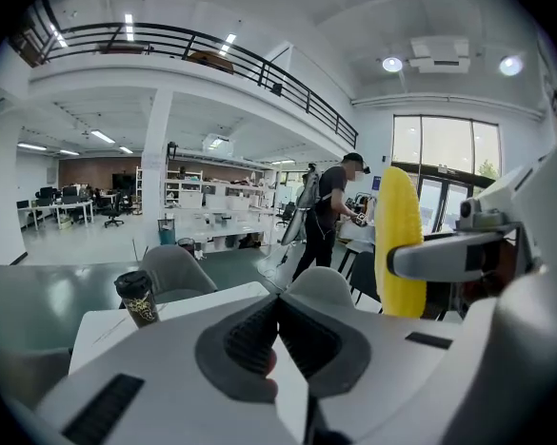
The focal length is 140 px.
* **nearer to lens (point (201, 246) / point (367, 183)):** point (201, 246)
* **distance point (201, 246) to point (188, 127):** 2.97 metres
* **point (188, 127) camera depth:** 2.81 metres
* **closer one (point (164, 178), point (324, 151)):** point (164, 178)
* **point (168, 212)–point (164, 178) distance:** 0.47 metres
* **point (168, 212) camera range:** 1.67 metres
* **point (367, 183) distance from point (324, 151):** 2.02 metres
